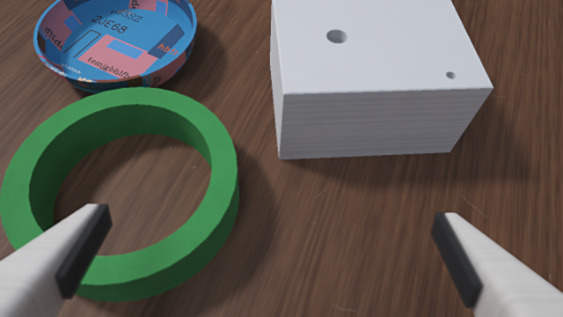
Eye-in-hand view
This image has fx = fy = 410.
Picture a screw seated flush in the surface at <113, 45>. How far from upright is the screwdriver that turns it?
approximately 0°
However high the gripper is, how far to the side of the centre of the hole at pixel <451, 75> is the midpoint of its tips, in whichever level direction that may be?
approximately 11.2 cm
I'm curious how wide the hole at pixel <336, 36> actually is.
approximately 1.0 cm
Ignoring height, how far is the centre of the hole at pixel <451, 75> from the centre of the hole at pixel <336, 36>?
approximately 5.4 cm
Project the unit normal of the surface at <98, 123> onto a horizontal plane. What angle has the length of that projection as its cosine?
approximately 0°
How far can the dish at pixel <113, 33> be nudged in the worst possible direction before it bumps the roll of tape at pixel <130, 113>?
approximately 0.7 cm
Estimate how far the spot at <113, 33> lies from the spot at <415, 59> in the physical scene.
approximately 18.0 cm
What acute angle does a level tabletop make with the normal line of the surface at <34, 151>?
approximately 90°
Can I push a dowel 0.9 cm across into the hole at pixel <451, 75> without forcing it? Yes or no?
no
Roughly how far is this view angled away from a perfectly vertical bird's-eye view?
approximately 34°
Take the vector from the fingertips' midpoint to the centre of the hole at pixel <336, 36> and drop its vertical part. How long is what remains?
approximately 10.7 cm
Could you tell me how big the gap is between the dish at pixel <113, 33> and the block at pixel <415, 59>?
approximately 4.3 cm
